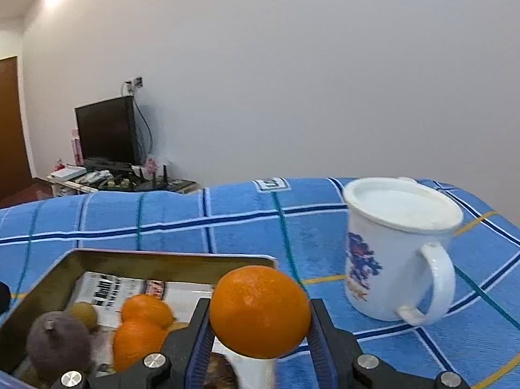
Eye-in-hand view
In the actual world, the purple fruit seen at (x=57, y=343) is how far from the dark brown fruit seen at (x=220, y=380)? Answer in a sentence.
The real-world distance between the purple fruit seen at (x=57, y=343) and the dark brown fruit seen at (x=220, y=380) is approximately 10.9 centimeters.
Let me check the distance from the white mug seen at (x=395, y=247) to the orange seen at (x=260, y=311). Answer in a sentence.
The vector from the white mug seen at (x=395, y=247) to the orange seen at (x=260, y=311) has a length of 12.7 centimeters.
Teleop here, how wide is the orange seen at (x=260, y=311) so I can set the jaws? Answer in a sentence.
Width-wise, the orange seen at (x=260, y=311) comes in at 3.8 centimeters.
